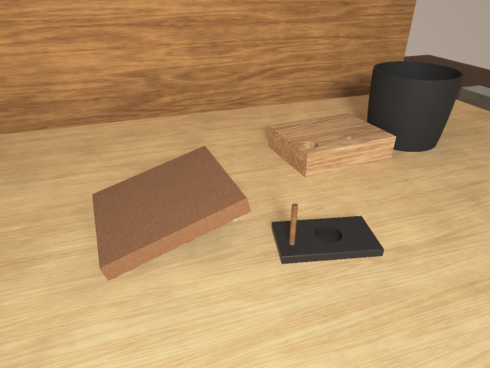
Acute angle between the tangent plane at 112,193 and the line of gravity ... 75 deg
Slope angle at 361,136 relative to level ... 0 deg
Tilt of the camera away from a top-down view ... 60 deg
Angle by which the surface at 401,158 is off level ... 0 deg
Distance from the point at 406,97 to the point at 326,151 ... 0.14 meters
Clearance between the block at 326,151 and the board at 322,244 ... 0.10 meters
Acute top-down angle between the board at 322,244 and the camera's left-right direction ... 6 deg
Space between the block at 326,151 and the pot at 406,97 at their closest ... 0.01 meters
